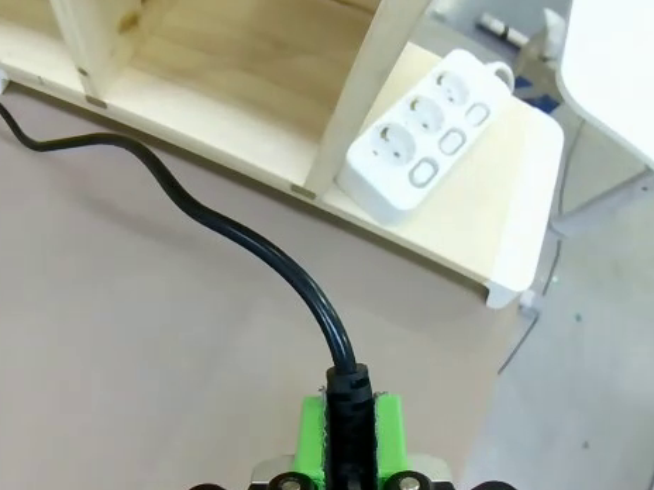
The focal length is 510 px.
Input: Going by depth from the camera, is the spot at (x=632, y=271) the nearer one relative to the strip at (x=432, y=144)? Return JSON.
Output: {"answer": false}
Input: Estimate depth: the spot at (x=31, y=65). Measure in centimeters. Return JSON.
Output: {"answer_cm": 37.4}
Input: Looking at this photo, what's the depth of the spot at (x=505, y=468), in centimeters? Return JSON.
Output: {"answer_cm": 132.8}
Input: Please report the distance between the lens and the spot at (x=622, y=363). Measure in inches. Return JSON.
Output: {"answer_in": 58.7}
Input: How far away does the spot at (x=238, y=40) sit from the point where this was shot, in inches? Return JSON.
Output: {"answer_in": 16.3}
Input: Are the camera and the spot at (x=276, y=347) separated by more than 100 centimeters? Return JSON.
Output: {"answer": false}
